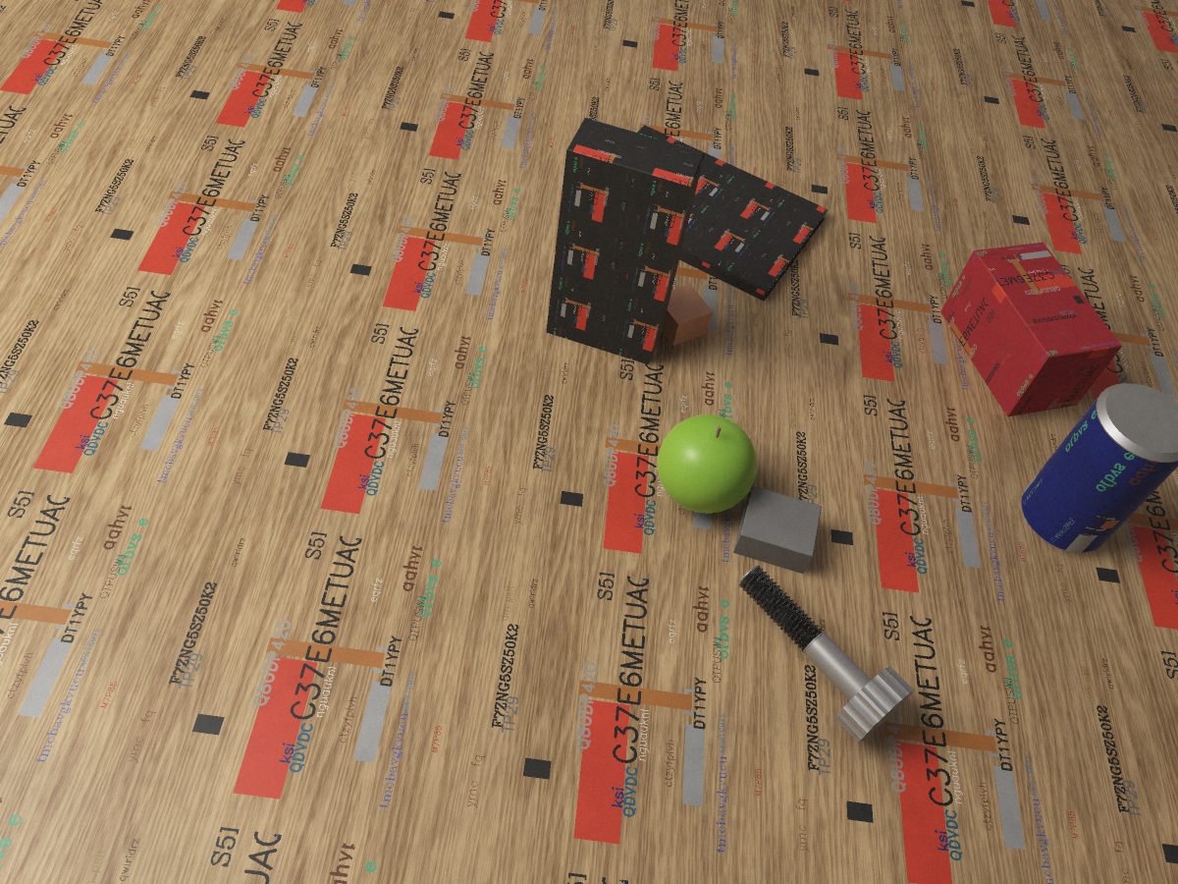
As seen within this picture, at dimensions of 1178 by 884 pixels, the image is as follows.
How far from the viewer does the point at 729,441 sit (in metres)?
0.70

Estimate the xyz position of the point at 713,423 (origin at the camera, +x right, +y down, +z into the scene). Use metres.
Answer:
(0.086, -0.013, 0.712)

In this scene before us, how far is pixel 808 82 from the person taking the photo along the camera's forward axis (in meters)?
1.09

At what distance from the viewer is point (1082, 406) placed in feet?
2.79

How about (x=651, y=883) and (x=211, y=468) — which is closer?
(x=651, y=883)

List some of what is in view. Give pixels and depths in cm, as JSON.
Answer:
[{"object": "box", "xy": [619, 238], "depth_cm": 73.3}, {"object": "bolt", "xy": [831, 660], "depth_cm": 64.7}]

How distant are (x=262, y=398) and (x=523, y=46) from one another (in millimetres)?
520

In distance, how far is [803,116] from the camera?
3.455ft

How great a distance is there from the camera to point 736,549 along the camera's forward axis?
2.363 ft

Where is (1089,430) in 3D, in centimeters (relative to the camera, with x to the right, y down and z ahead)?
(33.5, -0.8, 69.0)

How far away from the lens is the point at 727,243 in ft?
2.97

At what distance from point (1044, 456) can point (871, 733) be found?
0.976 ft

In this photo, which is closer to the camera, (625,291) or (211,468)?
(211,468)

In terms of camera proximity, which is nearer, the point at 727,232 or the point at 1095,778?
the point at 1095,778

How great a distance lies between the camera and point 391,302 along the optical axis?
834mm

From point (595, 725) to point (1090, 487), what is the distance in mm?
373

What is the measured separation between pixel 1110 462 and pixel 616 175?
378 mm

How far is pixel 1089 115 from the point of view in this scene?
111.3cm
